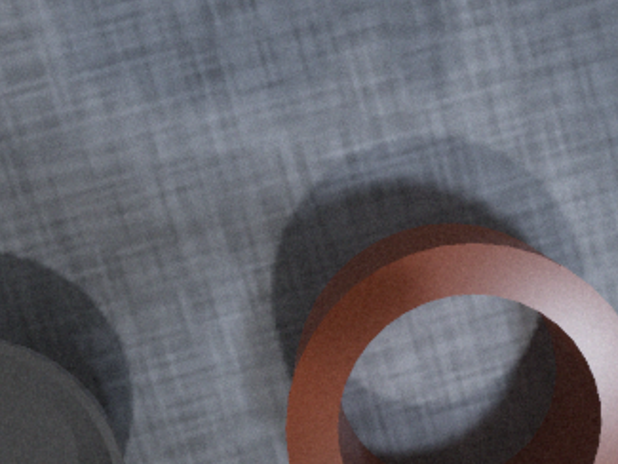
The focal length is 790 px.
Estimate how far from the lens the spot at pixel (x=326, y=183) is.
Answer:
~265 millimeters
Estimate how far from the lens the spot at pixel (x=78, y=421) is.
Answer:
~271 millimeters
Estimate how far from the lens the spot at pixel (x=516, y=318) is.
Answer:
~269 millimeters
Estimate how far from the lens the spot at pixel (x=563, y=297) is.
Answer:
~219 millimeters
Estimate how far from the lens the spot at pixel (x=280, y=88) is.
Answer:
~262 millimeters
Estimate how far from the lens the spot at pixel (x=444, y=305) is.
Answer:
~269 millimeters
